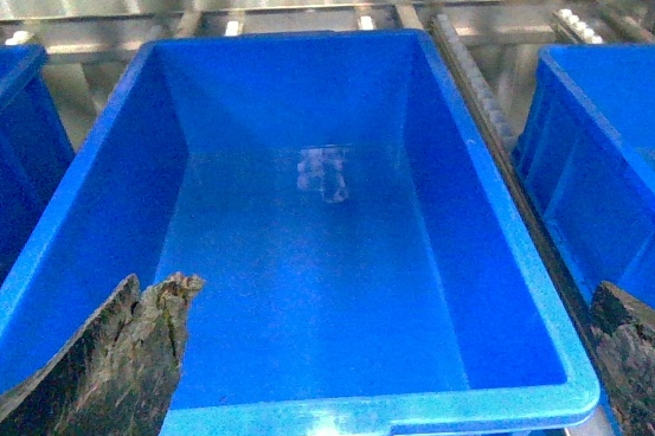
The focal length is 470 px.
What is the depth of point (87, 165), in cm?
40.3
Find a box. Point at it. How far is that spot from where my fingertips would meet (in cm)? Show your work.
Where the fingertips would meet: at (386, 293), depth ≈ 10.0 cm
Box: at (326, 418), depth ≈ 23.4 cm
Forward = object depth − fingertip depth = 23.4 − 10.0 = 13.4 cm
Right of the fingertips ≈ -2.0 cm
Down from the fingertips ≈ 9.3 cm
Straight-line distance = √(forward² + right² + down²) = √(13.4² + (-2.0)² + 9.3²) = 16.4 cm
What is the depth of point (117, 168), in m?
0.460
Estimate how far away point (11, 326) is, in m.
0.280
